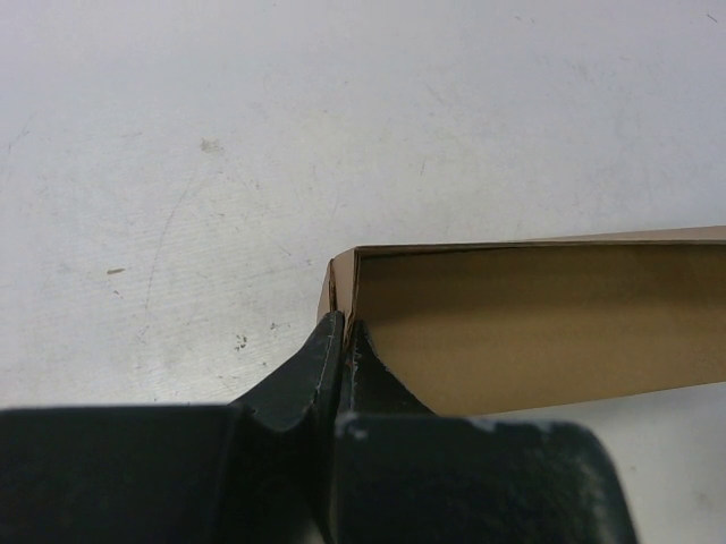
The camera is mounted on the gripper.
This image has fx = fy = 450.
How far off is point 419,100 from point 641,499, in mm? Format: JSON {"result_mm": 376}
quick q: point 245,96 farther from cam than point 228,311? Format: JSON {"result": true}
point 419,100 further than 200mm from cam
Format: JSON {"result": true}
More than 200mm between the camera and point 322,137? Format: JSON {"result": true}
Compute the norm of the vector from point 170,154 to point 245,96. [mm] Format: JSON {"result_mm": 86}
